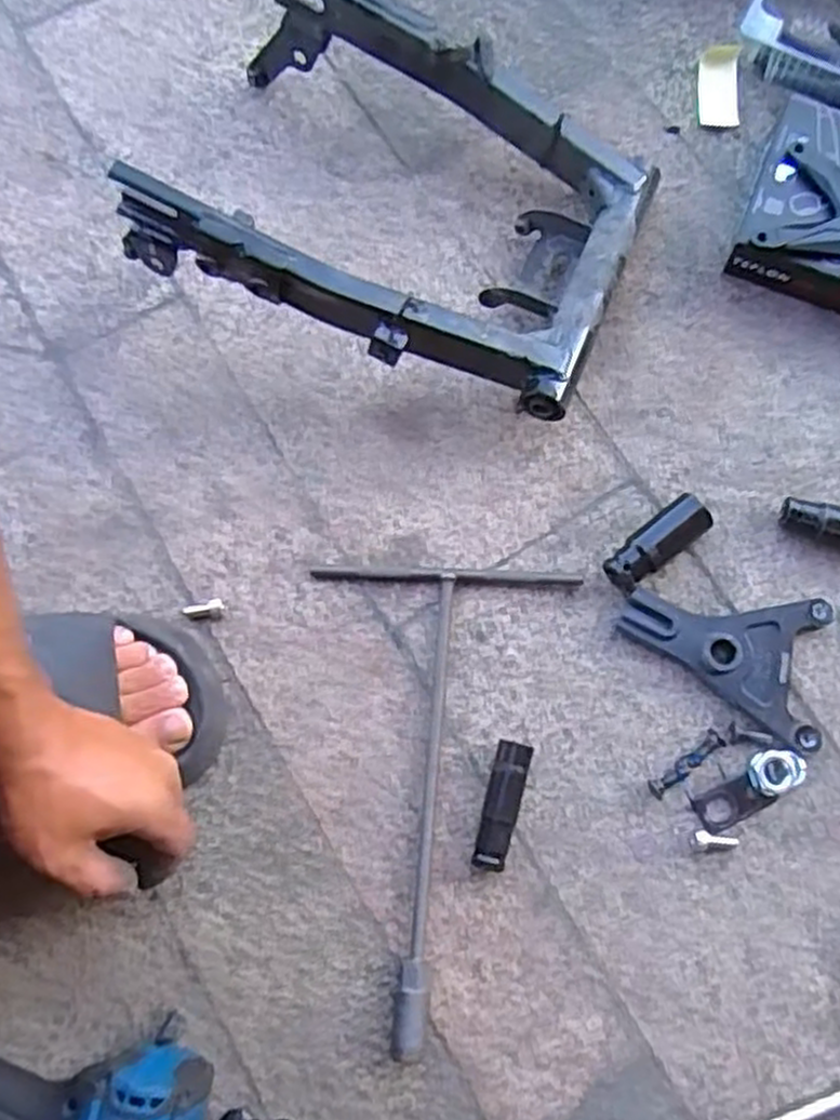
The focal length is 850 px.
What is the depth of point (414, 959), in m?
0.51
